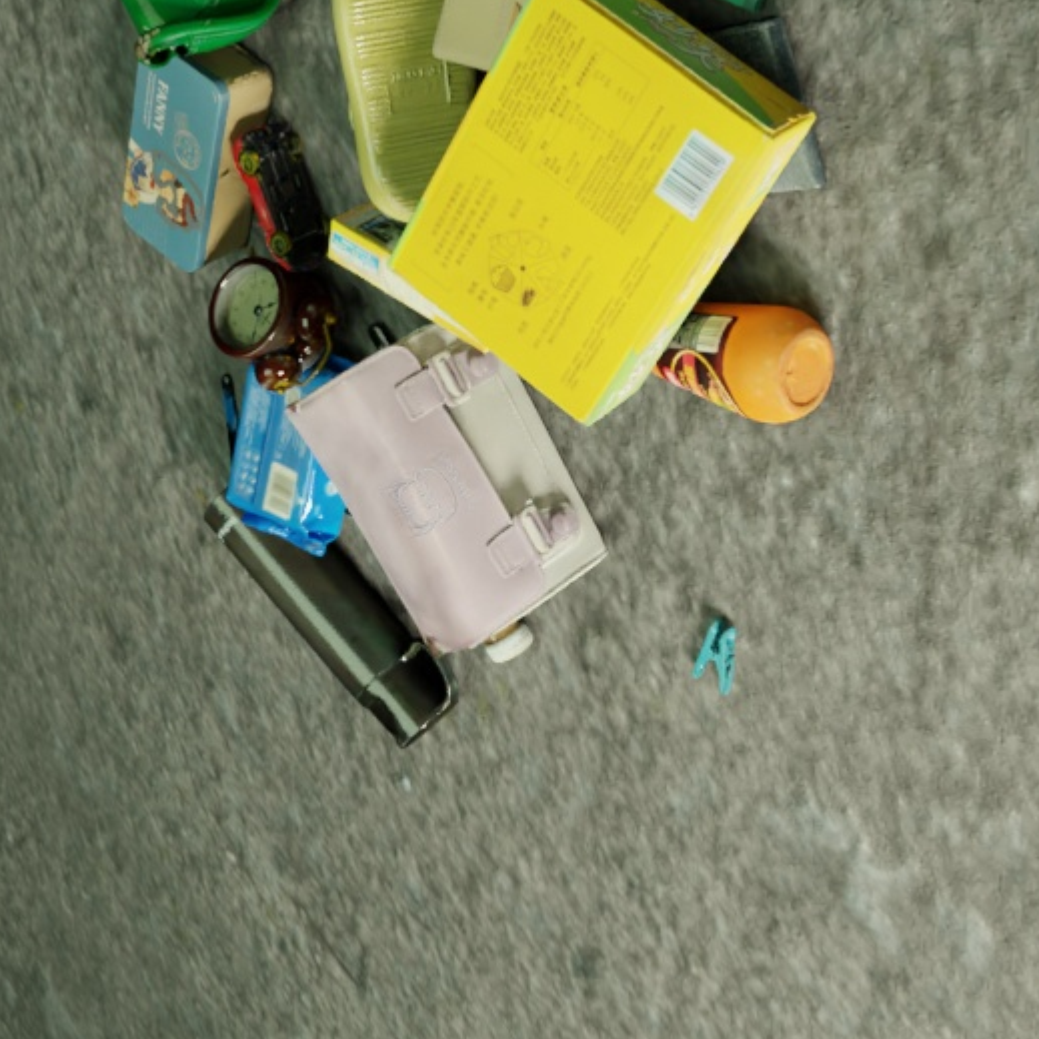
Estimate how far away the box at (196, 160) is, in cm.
132.9
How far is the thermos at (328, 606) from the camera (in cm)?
143.6
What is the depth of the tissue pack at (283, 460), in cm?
137.4
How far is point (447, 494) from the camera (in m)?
1.17
